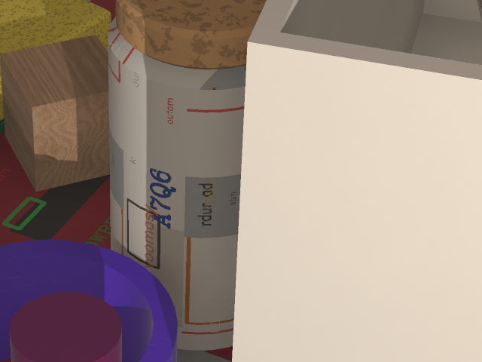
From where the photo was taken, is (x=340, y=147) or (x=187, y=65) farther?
(x=187, y=65)

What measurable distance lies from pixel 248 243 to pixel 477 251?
59 millimetres

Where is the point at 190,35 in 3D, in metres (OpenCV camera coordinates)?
(-0.017, -0.048, 0.523)

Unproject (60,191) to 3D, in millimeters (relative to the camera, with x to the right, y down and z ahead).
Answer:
(-78, 5, 687)

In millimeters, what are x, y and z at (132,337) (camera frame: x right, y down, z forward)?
(-40, 57, 585)

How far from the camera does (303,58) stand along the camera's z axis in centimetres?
37.5

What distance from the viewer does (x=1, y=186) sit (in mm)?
689

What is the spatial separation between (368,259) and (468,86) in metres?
0.059

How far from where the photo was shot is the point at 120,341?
427mm

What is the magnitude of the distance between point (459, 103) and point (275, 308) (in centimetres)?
8.4

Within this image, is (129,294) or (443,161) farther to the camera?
(129,294)

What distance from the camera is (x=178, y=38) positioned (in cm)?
52.4

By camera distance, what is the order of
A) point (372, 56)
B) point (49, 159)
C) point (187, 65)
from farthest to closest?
point (49, 159) → point (187, 65) → point (372, 56)

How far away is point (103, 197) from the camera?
68.5 centimetres

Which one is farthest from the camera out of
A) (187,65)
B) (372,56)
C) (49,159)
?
(49,159)

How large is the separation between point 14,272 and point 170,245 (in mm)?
58

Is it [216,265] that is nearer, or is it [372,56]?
[372,56]

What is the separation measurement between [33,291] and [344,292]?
0.203 metres

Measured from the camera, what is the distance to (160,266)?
1.908 ft

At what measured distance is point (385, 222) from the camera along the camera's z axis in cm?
39.8

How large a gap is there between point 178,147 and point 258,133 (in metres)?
0.158

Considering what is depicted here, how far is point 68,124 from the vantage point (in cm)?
67.3

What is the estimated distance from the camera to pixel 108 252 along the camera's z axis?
0.581 m
